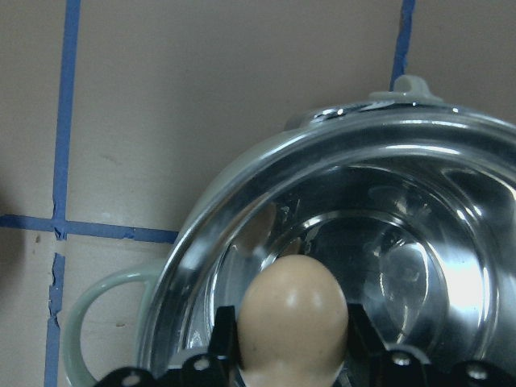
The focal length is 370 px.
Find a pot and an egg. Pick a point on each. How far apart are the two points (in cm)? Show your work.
Pot: pixel (439, 276), depth: about 25.0 cm
Egg: pixel (293, 314), depth: about 13.4 cm
Difference in the image plane: about 10.9 cm
Depth difference = 25.0 - 13.4 = 11.6 cm
Straight-line distance = sqrt(difference in the image plane^2 + depth difference^2) = sqrt(10.9^2 + 11.6^2) = 15.9 cm
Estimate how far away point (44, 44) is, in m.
0.265
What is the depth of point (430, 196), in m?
0.227
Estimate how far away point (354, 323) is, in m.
0.141
